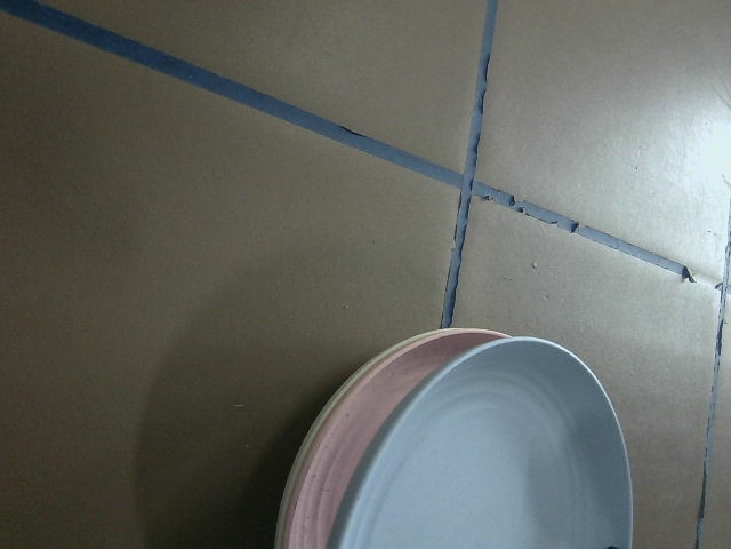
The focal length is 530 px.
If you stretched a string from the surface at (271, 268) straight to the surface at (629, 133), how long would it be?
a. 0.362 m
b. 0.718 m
a

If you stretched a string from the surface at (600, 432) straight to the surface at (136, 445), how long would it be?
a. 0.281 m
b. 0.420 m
a

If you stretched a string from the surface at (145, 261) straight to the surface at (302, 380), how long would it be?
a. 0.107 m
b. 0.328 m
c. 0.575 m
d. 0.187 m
a

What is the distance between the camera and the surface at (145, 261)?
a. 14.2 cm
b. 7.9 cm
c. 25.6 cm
c

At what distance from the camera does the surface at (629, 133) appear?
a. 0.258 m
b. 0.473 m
b

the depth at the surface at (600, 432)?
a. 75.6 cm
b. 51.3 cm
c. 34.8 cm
c

